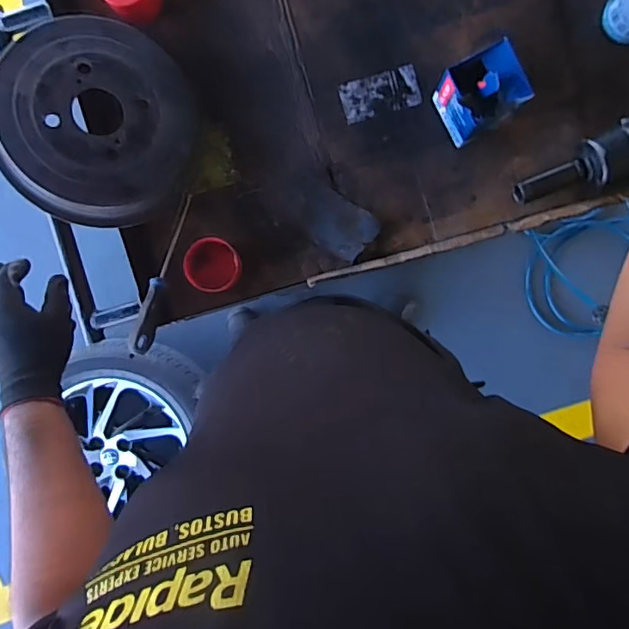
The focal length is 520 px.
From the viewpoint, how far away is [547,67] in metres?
0.656

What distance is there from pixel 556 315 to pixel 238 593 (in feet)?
4.796

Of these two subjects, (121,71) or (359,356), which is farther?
(121,71)

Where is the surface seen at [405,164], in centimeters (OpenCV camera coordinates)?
(11.8, -19.5, 67.2)

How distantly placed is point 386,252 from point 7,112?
1.516 feet

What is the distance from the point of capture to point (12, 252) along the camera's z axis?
1504 mm

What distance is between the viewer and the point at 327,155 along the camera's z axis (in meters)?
0.669

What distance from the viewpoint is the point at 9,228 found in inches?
59.14

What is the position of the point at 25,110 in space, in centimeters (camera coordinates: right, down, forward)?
(-31.7, -22.4, 56.6)

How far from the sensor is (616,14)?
24.67 inches

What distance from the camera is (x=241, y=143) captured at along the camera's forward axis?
2.210 ft

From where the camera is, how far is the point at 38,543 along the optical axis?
0.463 m

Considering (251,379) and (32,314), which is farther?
(32,314)

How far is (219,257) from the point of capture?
64.9 centimetres

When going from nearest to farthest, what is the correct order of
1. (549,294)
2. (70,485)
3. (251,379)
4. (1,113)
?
(251,379) → (70,485) → (1,113) → (549,294)

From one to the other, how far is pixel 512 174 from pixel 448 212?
9.3 cm

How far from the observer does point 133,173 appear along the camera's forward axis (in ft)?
1.962

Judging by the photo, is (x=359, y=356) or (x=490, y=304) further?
(x=490, y=304)

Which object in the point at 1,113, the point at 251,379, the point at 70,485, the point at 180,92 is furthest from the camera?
the point at 180,92

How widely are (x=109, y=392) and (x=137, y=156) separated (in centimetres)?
91.8

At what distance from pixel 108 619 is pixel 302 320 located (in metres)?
0.286

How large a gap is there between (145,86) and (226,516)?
51.4cm

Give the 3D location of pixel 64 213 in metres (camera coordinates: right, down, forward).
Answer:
(-0.284, -0.115, 0.588)
